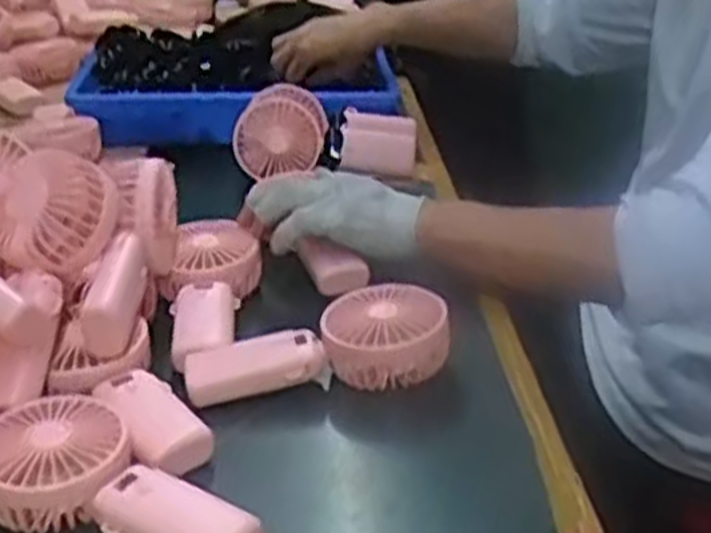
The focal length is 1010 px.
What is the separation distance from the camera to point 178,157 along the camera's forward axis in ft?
3.686

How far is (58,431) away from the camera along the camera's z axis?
0.593 metres

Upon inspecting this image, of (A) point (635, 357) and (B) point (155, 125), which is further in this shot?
(B) point (155, 125)

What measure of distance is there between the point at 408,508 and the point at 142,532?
0.152 m

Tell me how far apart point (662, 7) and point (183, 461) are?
716mm

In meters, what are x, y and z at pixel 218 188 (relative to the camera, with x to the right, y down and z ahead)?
(-0.150, -0.086, 1.117)

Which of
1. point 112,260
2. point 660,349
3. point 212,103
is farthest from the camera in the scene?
point 212,103

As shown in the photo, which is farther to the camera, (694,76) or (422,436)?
(694,76)

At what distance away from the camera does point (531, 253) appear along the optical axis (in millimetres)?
791

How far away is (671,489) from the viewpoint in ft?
3.262

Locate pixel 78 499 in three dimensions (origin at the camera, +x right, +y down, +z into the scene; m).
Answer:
(-0.153, 0.128, 0.564)

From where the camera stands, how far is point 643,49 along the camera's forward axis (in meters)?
1.127

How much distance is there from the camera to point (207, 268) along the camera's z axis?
2.595 ft

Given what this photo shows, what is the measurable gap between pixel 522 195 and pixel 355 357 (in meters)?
0.795

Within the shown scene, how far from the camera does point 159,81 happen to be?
114.8cm

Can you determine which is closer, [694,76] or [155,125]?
[694,76]

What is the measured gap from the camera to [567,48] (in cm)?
115.7

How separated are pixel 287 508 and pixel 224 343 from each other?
0.159 metres

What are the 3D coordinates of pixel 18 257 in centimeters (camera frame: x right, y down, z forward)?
(-22.3, -0.6, 67.7)

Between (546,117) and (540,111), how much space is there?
1.2cm

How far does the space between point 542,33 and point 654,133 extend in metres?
0.175

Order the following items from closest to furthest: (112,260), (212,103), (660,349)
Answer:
(112,260), (660,349), (212,103)

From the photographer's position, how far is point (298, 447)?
656 millimetres
